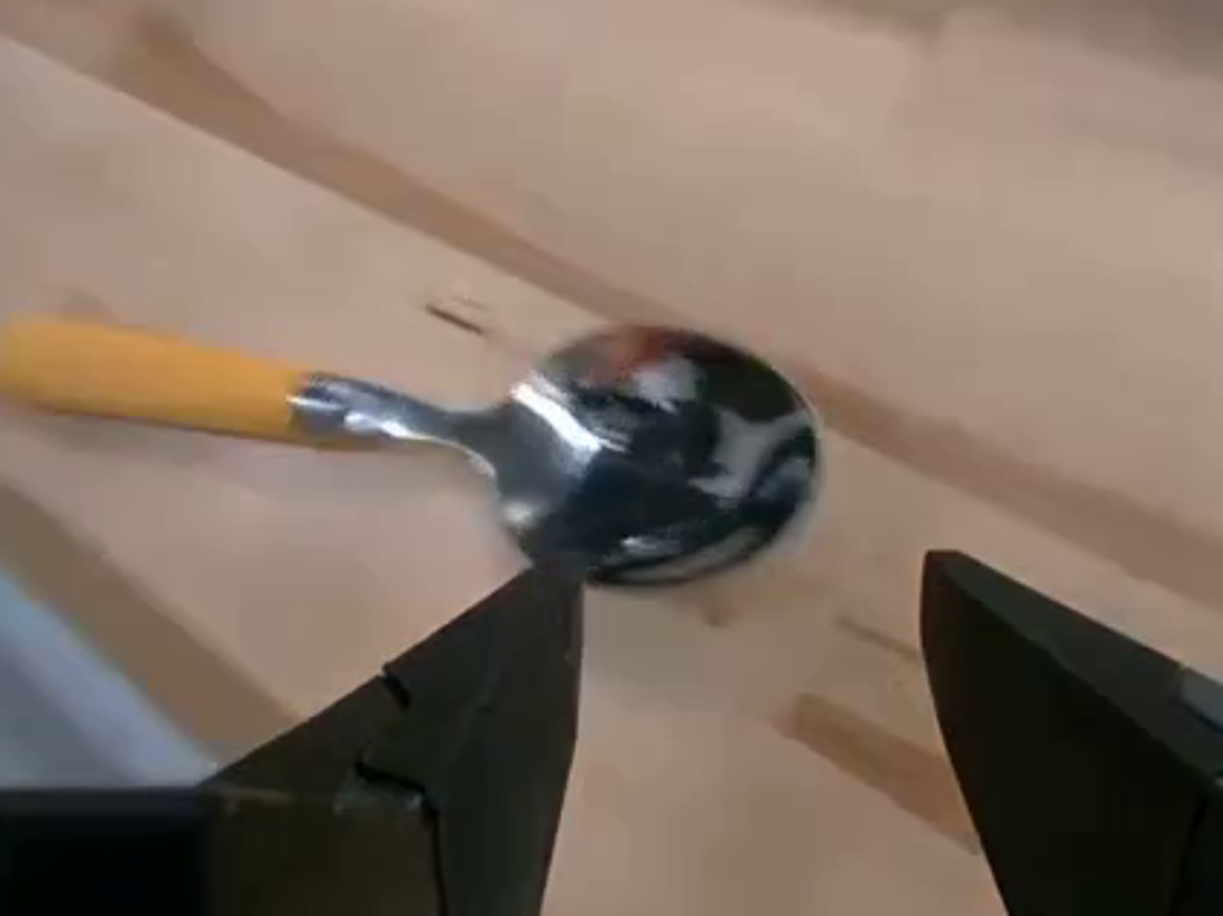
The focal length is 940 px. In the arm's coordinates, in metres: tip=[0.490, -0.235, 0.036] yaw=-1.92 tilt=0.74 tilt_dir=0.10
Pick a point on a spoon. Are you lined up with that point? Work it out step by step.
Spoon: at (657, 458)
Spot straight below the gripper: (834, 614)
Error right in the image ≈ -0.024 m
Error up in the image ≈ 0.023 m
Image right, in the arm's axes = (cos(yaw), sin(yaw)) = (cos(-1.92), sin(-1.92)) = (-0.342, -0.940)
Image up, in the arm's axes = (-sin(yaw), cos(yaw)) = (0.940, -0.342)
Move = error right × image right + error up × image up = -0.024 × (-0.342, -0.940) + 0.023 × (0.940, -0.342) = (0.030, 0.015) m
Target = tip + move = (0.490, -0.235) + (0.030, 0.015) = (0.520, -0.220) m
Distance to move = √(0.030² + 0.015²) = 0.034 m
Lined up (within 0.02 m)? 0.034 ≥ 0.02, so no
